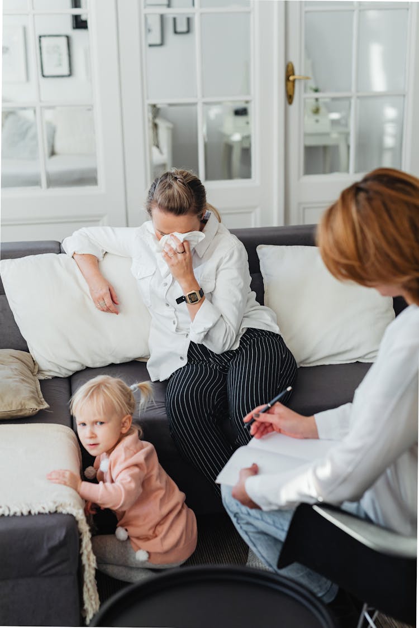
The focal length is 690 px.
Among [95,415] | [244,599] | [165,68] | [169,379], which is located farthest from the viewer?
[165,68]

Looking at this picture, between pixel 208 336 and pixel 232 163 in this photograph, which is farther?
pixel 232 163

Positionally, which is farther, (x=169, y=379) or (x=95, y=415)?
(x=169, y=379)

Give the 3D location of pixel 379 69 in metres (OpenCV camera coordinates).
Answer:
(0.81, -1.16, 3.27)

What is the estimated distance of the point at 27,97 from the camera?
9.91ft

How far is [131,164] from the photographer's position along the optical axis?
3.07m

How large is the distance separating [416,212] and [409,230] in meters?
0.03

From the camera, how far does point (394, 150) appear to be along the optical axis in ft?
11.2

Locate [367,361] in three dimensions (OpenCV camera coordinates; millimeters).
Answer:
(554, 166, 2412)

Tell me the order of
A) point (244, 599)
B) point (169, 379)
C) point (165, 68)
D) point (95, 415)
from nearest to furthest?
point (244, 599)
point (95, 415)
point (169, 379)
point (165, 68)

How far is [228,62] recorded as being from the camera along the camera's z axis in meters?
3.12

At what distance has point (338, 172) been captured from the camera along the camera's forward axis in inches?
134

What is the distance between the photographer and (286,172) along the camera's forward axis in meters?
3.25

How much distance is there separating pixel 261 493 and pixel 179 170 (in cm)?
120

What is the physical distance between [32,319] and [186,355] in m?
0.56

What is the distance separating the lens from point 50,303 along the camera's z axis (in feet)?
7.72

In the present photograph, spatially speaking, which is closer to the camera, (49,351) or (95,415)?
(95,415)

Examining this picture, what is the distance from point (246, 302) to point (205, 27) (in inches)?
57.1

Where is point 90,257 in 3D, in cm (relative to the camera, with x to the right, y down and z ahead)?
(-42, -20, 242)

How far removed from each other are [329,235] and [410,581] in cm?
58

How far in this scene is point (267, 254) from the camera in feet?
8.39

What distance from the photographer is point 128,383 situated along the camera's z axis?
2240 millimetres

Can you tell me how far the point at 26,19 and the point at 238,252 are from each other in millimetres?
1536
